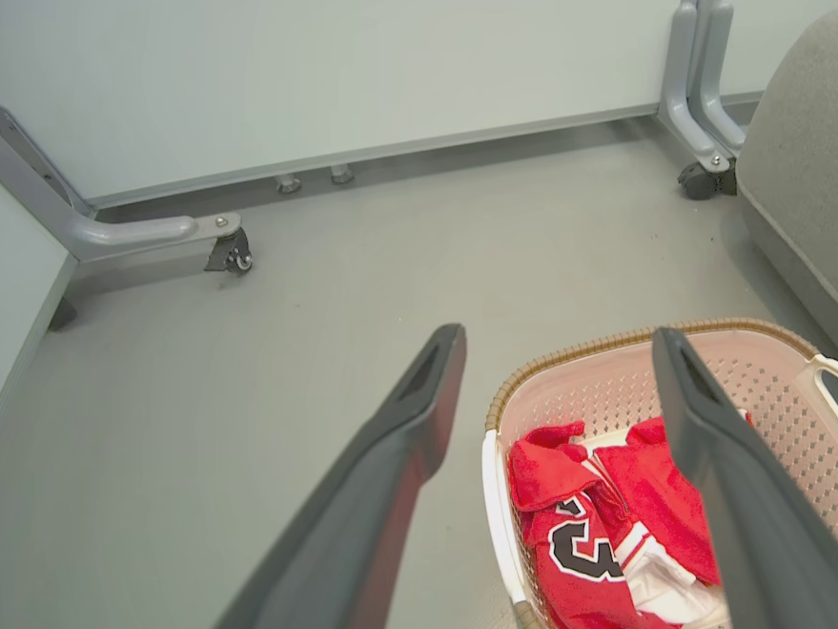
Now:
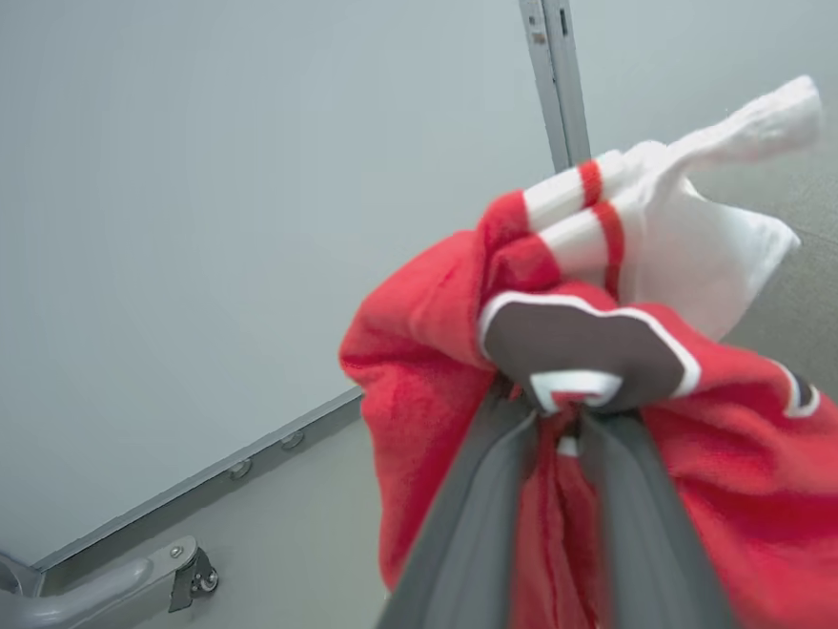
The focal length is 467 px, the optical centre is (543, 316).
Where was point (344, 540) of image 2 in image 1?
[372, 268]
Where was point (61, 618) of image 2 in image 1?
[108, 243]
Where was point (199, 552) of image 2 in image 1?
[241, 231]
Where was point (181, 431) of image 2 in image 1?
[247, 117]
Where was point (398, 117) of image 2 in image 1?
out of view
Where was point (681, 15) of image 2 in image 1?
out of view
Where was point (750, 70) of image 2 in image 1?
out of view
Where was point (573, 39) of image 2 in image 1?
out of view
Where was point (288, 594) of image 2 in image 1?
[312, 293]
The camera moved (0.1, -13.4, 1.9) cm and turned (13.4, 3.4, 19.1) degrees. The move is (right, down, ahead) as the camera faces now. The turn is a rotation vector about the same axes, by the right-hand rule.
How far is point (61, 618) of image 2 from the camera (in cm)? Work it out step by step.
Same point in image 1: (108, 243)
Lens distortion: too large to triangulate
Depth ≈ 51.4 cm
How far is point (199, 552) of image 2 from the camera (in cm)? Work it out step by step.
Same point in image 1: (241, 231)
Lens distortion: too large to triangulate
Depth ≈ 59.7 cm
